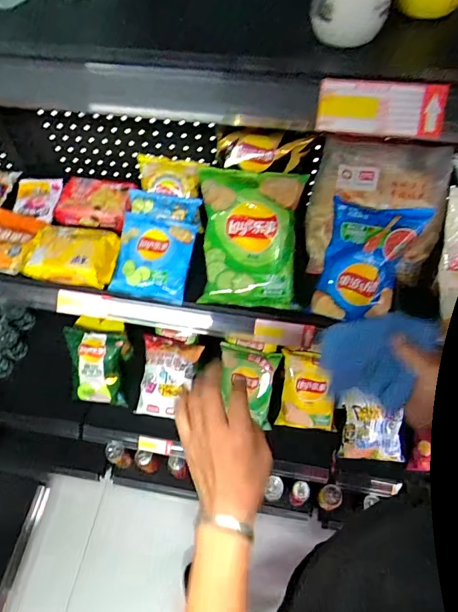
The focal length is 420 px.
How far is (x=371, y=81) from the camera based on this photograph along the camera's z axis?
32.5 centimetres

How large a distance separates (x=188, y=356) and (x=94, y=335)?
0.255 metres

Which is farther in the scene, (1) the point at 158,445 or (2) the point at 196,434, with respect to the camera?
(1) the point at 158,445

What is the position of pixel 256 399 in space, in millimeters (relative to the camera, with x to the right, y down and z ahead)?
(73, 247, 1118)

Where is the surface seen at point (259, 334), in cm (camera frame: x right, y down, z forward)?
(4.9, 4.6, 68.8)

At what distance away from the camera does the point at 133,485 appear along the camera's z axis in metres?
1.415

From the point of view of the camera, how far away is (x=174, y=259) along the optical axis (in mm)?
702

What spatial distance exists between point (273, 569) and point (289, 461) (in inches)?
15.13

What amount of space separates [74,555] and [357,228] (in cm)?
140.8

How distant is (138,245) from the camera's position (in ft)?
2.391

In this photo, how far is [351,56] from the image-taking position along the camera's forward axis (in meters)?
0.363

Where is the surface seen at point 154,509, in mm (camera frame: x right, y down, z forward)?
(-249, 675, 1402)

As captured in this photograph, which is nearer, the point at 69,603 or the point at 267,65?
the point at 267,65

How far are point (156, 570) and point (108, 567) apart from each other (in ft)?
0.529

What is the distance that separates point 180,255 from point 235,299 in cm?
12.1

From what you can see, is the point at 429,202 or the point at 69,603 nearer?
the point at 429,202

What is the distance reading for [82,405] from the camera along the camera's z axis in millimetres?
1208

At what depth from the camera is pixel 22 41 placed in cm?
49.1

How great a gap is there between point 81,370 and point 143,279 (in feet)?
1.817

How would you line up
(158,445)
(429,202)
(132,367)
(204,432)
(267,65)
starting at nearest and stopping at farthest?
(267,65)
(204,432)
(429,202)
(158,445)
(132,367)

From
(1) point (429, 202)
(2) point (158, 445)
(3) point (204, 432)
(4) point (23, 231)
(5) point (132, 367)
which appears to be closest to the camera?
(3) point (204, 432)

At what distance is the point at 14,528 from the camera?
141.4 cm

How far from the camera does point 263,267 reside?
650 mm
